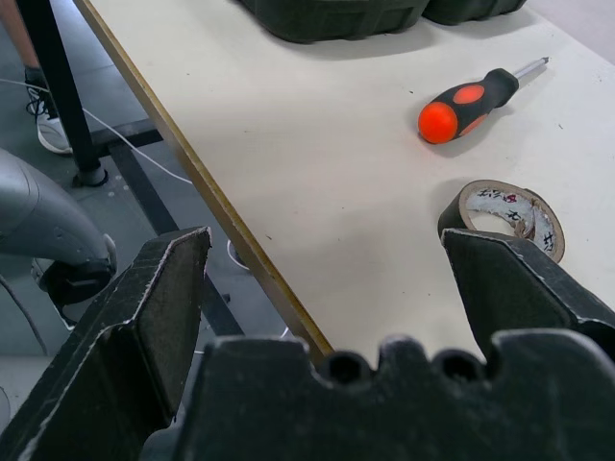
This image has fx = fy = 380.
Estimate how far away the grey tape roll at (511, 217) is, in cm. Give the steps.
Real size ≈ 5.9 cm
Opposite edges: (451, 203), (562, 229)
Size in pixels = sqrt((562 - 451)^2 + (229 - 203)^2) = 114 px
Distance = focal length * real size / size in pixels = 380 * 5.9 / 114 = 19.7 cm
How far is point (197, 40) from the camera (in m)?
0.266
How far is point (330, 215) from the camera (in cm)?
19.9
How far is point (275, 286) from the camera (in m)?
0.173
